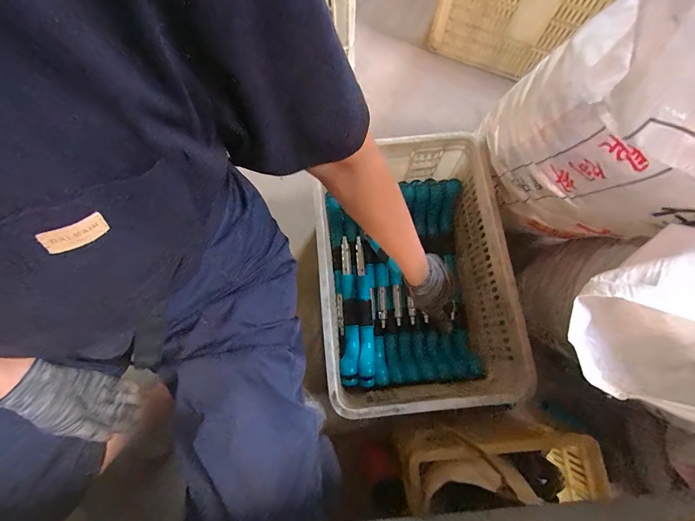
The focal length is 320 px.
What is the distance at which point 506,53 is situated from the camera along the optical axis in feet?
3.218

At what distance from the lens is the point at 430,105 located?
1115mm

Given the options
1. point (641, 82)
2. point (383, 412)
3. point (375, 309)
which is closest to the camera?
point (641, 82)

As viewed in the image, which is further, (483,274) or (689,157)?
(483,274)

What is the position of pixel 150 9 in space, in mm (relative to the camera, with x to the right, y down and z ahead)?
(-83, -105, 134)

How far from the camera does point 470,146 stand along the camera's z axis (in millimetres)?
676

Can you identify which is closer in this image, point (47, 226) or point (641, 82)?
point (47, 226)

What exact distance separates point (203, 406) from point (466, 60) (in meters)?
1.202

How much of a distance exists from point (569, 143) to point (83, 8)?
1.427ft

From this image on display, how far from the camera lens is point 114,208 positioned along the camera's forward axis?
187 mm

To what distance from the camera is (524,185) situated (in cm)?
56.4

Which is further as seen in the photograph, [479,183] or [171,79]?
[479,183]

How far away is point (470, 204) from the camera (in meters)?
0.737

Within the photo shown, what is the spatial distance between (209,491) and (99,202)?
0.330 metres

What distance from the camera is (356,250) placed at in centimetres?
79.6

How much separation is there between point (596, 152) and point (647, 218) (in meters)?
0.110

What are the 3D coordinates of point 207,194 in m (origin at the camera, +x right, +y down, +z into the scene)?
(-0.102, -0.048, 0.233)

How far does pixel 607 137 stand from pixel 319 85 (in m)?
0.299

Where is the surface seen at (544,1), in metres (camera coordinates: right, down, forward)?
(0.502, -0.659, 0.817)

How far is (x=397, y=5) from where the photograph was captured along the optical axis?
131.6 cm

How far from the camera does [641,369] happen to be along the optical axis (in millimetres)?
317

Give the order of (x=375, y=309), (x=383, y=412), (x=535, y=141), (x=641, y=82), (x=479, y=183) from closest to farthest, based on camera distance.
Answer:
(x=641, y=82), (x=535, y=141), (x=383, y=412), (x=479, y=183), (x=375, y=309)

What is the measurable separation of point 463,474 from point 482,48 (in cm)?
113.9
